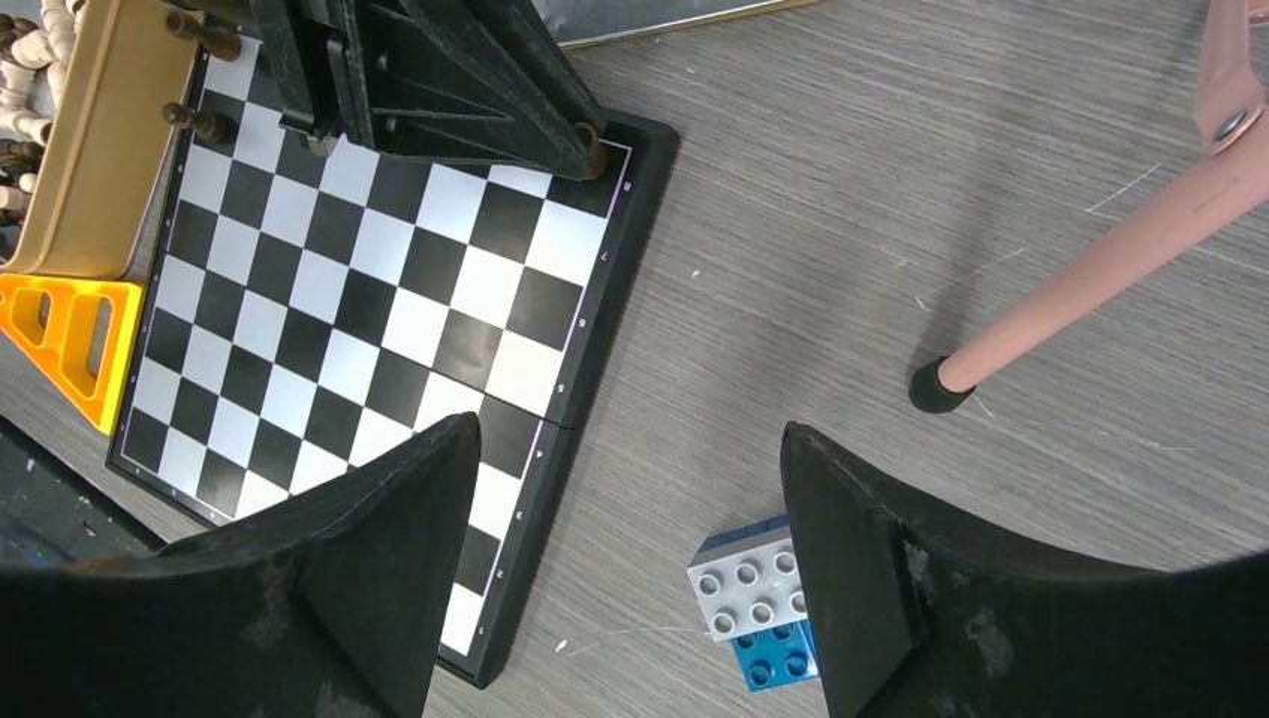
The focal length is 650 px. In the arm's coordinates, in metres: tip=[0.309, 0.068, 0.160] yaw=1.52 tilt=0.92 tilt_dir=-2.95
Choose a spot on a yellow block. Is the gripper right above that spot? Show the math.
Yellow block: pixel (54, 337)
Where the gripper would land: (728, 398)
Offset right in the image ≈ -0.425 m
Offset up in the image ≈ 0.028 m
Image right, in the arm's axes = (cos(yaw), sin(yaw)) = (cos(1.52), sin(1.52)) = (0.051, 0.999)
Image up, in the arm's axes = (-sin(yaw), cos(yaw)) = (-0.999, 0.051)
Move = offset right × image right + offset up × image up = -0.425 × (0.051, 0.999) + 0.028 × (-0.999, 0.051) = (-0.050, -0.423) m
Goal = tip + move = (0.309, 0.068) + (-0.050, -0.423) = (0.259, -0.355) m
Length of the move = √((-0.050)² + (-0.423)²) = 0.426 m
Lined up (within 0.02 m)? 0.426 ≥ 0.02, so no
